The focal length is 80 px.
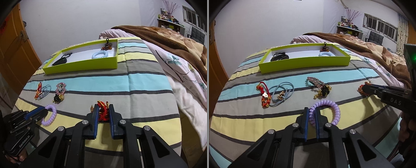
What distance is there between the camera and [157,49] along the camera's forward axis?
0.978ft

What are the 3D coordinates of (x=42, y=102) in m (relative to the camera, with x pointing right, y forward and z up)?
(-0.168, 0.170, -0.044)

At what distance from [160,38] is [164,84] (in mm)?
492

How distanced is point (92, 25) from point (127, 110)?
1.37 metres

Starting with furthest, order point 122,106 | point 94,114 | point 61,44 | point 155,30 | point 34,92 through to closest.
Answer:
point 61,44, point 155,30, point 34,92, point 122,106, point 94,114

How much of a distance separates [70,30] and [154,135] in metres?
1.39

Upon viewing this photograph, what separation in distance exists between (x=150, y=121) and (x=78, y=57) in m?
0.30

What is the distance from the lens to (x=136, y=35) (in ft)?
1.46

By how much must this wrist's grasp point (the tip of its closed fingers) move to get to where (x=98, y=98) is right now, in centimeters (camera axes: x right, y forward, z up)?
(-1.0, 1.9, 1.6)

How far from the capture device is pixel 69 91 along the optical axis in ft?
0.57

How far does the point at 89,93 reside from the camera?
0.523 feet

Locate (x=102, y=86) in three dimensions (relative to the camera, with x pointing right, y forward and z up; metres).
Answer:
(-0.002, 0.164, 0.000)

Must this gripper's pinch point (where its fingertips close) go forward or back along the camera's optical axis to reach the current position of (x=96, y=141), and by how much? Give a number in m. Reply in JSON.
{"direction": "back", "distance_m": 0.032}

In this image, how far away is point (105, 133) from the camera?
103mm

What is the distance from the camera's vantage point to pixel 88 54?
281 millimetres

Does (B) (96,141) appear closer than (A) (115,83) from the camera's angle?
Yes

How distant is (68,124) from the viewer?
12.2 cm

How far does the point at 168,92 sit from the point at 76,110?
0.18 metres

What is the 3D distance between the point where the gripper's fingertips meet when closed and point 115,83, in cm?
6.1

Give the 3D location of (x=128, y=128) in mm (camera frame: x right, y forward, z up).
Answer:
(24, 65, -39)

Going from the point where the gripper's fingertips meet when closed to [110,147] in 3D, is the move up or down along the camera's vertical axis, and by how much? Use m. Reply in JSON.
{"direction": "down", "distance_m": 0.049}

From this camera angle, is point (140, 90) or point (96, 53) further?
point (96, 53)

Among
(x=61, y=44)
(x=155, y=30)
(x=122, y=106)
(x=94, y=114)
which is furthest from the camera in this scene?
(x=61, y=44)

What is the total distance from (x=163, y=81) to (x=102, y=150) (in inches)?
6.82

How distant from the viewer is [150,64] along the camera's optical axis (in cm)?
17.7

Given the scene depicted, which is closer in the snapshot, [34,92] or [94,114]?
[94,114]

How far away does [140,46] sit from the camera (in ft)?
0.84
